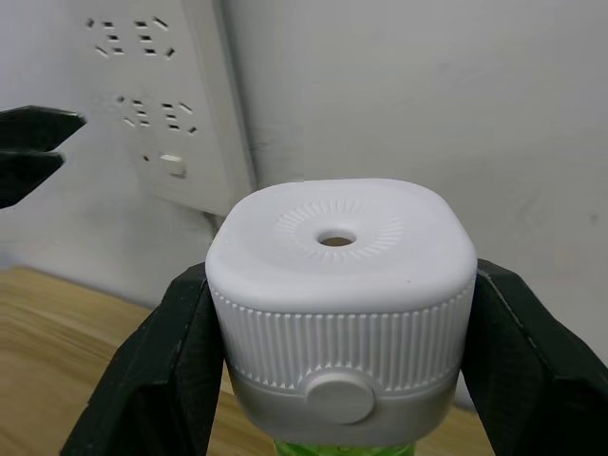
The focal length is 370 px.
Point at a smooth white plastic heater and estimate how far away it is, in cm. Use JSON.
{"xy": [343, 279], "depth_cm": 6.4}
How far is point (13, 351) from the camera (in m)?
0.399
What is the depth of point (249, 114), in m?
0.230
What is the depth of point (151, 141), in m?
0.243
